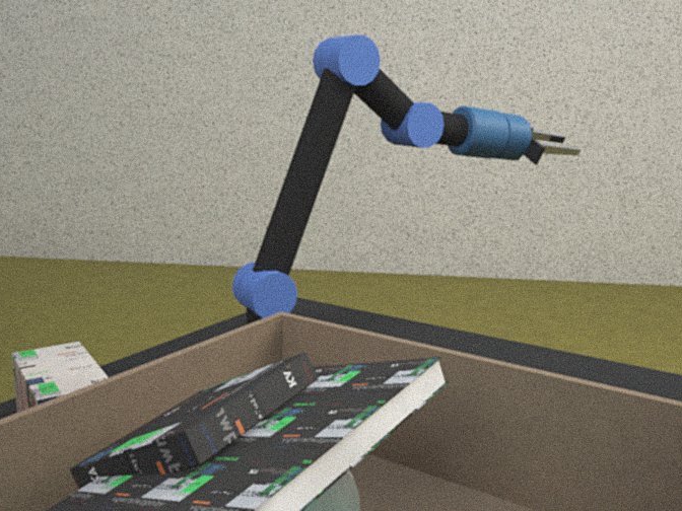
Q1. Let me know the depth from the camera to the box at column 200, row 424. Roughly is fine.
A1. The box at column 200, row 424 sits 400 mm from the camera.

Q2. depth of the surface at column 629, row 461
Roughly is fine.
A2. Measured from the camera, the surface at column 629, row 461 is 525 mm away.

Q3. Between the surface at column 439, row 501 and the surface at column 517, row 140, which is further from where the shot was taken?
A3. Comparing the surface at column 439, row 501 and the surface at column 517, row 140, the more distant object is the surface at column 517, row 140.

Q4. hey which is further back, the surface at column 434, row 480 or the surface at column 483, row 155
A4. Comparing the surface at column 483, row 155 and the surface at column 434, row 480, the more distant object is the surface at column 483, row 155.

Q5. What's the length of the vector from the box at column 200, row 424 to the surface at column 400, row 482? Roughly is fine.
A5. A straight line from the box at column 200, row 424 to the surface at column 400, row 482 would be 274 mm long.

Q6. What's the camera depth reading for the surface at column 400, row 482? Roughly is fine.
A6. From the viewpoint of this photo, the surface at column 400, row 482 is 618 mm away.

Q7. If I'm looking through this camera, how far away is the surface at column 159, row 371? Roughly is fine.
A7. The range from the camera to the surface at column 159, row 371 is 575 mm.

